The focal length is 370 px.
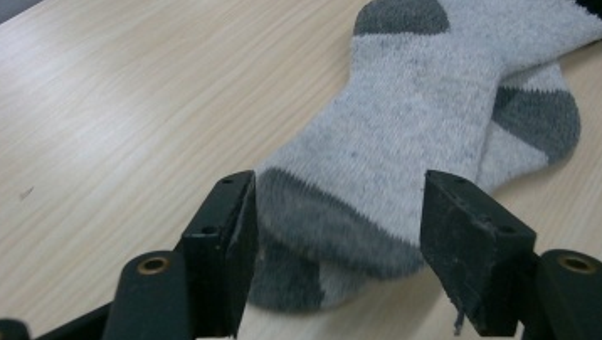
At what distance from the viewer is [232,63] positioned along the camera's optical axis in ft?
0.874

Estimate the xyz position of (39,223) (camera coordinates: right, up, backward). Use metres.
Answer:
(-0.149, -0.030, -0.211)

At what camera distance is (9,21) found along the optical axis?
33.6 centimetres

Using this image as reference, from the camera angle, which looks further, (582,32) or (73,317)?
(582,32)

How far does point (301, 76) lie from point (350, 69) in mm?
34

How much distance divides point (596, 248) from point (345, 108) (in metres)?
0.138

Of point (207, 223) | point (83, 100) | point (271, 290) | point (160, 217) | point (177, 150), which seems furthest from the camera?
point (83, 100)

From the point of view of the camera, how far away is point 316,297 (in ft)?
0.536

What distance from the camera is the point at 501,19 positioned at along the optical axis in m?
0.221

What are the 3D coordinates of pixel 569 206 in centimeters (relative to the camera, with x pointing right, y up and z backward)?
(13.5, -1.8, -17.8)

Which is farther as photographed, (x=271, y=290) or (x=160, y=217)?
(x=160, y=217)

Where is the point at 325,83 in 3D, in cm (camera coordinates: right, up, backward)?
(1.6, 5.8, -24.4)

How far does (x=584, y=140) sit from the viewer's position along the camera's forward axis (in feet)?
0.647

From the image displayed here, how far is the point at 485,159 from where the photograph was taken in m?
0.180

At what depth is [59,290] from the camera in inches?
7.38

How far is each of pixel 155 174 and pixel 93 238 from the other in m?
0.048

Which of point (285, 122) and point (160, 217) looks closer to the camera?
point (160, 217)

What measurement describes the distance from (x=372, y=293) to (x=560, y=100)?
152 millimetres

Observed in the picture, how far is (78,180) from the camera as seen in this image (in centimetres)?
22.4

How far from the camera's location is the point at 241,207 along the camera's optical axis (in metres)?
0.087

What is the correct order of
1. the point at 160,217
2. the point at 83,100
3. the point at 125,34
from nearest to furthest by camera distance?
the point at 160,217, the point at 83,100, the point at 125,34

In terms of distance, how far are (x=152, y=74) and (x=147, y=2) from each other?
0.099 m

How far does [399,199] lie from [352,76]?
9.0 cm
